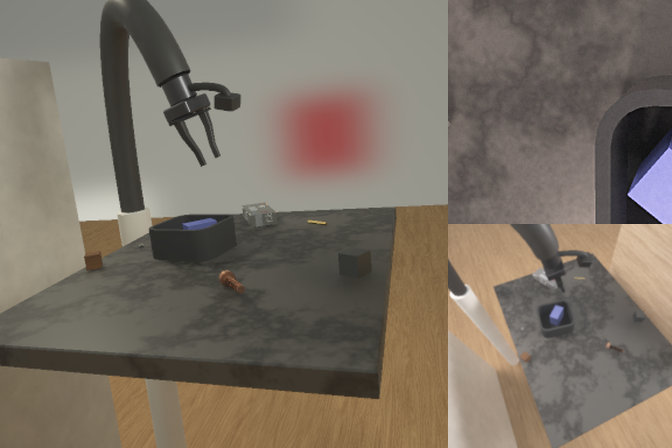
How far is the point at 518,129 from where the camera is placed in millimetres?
283

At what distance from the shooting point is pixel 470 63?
11.17 inches

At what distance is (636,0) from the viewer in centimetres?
24.4

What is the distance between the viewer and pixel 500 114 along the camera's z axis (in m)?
0.284

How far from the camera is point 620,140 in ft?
0.762

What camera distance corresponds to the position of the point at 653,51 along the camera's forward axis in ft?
0.808
